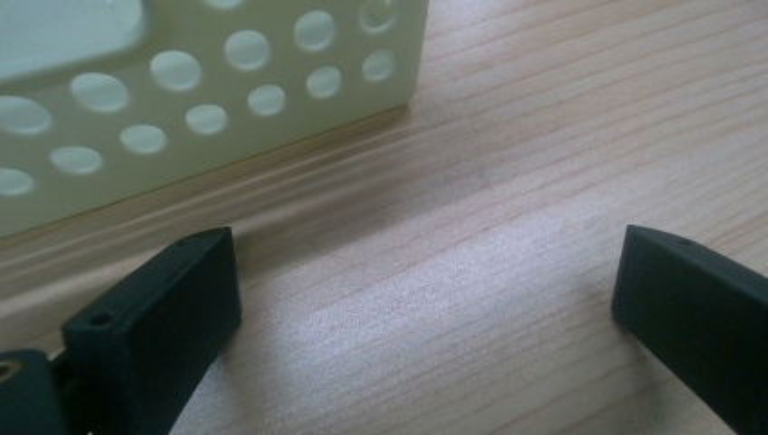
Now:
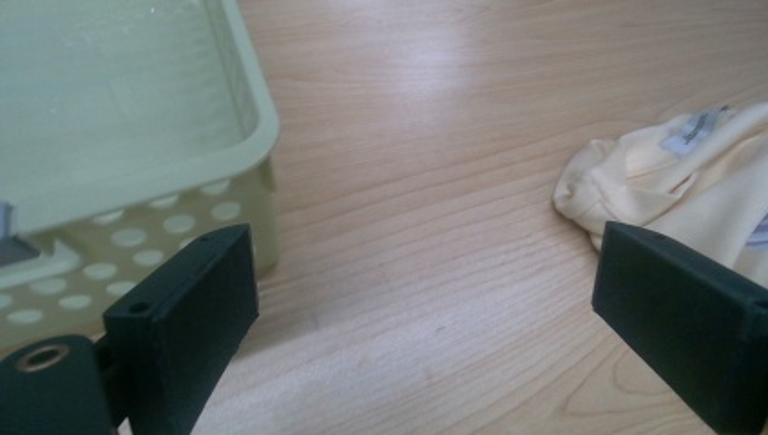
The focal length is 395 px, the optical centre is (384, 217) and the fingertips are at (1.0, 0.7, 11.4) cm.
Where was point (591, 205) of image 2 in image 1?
out of view
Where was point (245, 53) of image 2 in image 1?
out of view
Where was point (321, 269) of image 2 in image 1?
[476, 110]
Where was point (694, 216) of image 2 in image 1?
out of view
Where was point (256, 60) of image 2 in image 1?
out of view
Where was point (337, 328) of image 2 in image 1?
[516, 186]
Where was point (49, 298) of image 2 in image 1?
[103, 123]
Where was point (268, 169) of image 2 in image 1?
out of view
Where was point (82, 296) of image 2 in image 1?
[152, 128]
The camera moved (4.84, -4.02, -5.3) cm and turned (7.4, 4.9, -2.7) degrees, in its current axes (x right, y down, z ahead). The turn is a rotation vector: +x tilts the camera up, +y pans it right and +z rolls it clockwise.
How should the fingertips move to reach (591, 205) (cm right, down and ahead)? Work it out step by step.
In image 1: out of view, so can't triangulate
Depth ≈ 19.5 cm
Right of the camera = (x − centre x) × depth / focal length = (591 − 384) × 19.5 / 395 = 10.2 cm
Down from the camera = (y − centre y) × depth / focal length = (205 − 217) × 19.5 / 395 = -0.6 cm
From the fingertips = (right, down, depth) − fingertips = (10.2, -0.6, 19.5) − (1.0, 0.7, 11.4) = (9.2, -1.3, 8.1) cm
Between the fingers? no
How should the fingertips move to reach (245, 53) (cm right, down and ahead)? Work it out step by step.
In image 1: out of view, so can't triangulate
Depth ≈ 13.5 cm
Right of the camera = (x − centre x) × depth / focal length = (245 − 384) × 13.5 / 395 = -4.8 cm
Down from the camera = (y − centre y) × depth / focal length = (53 − 217) × 13.5 / 395 = -5.6 cm
From the fingertips = (right, down, depth) − fingertips = (-4.8, -5.6, 13.5) − (1.0, 0.7, 11.4) = (-5.8, -6.3, 2.1) cm
Between the fingers? no
